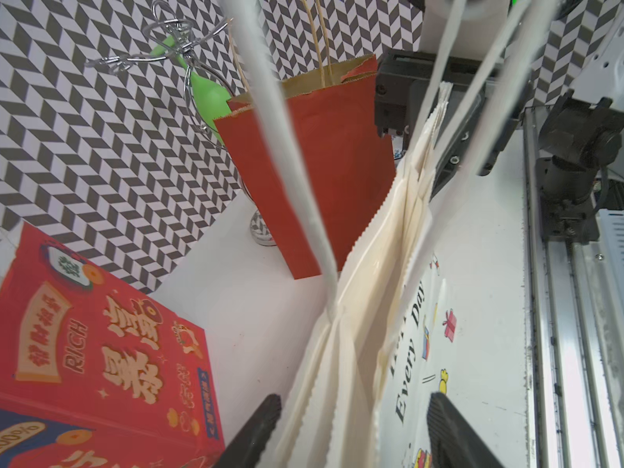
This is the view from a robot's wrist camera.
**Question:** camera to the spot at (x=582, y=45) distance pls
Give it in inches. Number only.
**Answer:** 18.8

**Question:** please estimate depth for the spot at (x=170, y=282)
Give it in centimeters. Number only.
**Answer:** 59.4

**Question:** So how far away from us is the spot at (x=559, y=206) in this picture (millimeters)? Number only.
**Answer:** 377

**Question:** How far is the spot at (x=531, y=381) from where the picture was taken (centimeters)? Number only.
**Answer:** 26.2

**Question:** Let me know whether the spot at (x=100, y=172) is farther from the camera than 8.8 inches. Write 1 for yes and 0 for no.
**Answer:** 1

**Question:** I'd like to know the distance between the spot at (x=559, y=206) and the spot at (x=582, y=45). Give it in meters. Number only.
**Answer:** 0.351

